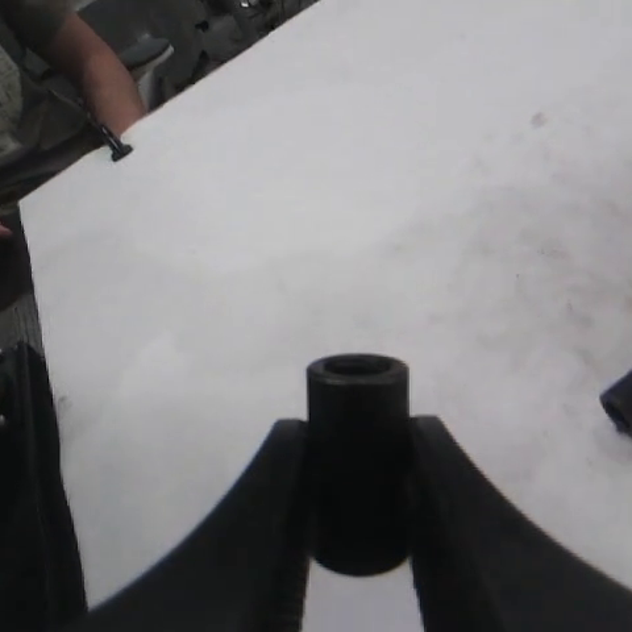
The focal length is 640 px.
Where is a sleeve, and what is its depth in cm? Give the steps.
Pixel: (357, 389)
Endpoints: (359, 353), (359, 576)
Size in pixels = 576 - 353 = 223 px
Physical size ≈ 3.9 cm
Distance = focal length · physical size / size in pixels = 640 · 3.9 / 223 = 11.2 cm
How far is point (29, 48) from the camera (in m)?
1.012
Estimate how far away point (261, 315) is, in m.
0.361
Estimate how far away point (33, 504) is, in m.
0.316
